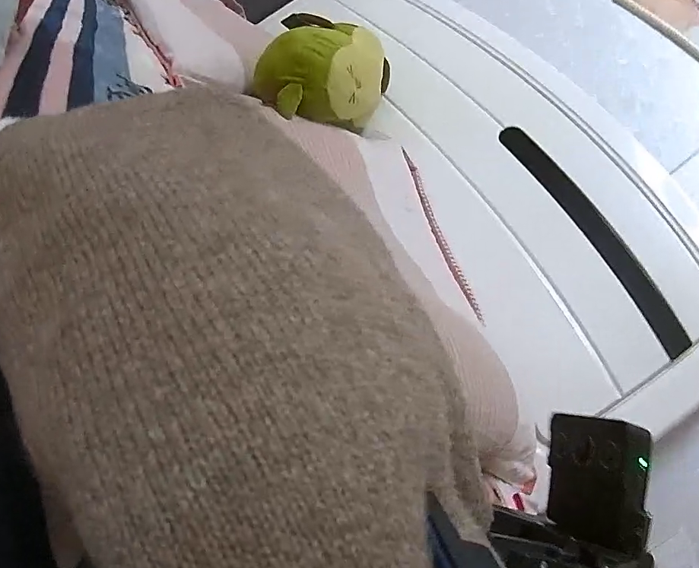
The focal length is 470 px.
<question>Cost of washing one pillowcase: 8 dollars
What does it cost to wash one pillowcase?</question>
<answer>8 dollars</answer>
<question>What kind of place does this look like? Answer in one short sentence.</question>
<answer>It looks like a bedroom, next to the head of a bed.</answer>
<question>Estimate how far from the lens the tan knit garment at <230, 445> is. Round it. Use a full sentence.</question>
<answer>The camera sees the tan knit garment at <230, 445> at a depth of 3 inches.</answer>
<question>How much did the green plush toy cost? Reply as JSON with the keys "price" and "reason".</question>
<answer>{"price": null, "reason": "The photo doesn't show what the toy cost."}</answer>
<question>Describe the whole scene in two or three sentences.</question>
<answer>A brown knitted sleeve or garment fills much of the view, in front of pink and striped bedding. A round green plush toy lies against a white headboard with a dark slot-shaped strip. At the lower right is a black device with a small green light.</answer>
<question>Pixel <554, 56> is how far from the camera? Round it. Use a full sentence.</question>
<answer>In camera coordinates, pixel <554, 56> has a depth of 41 inches.</answer>
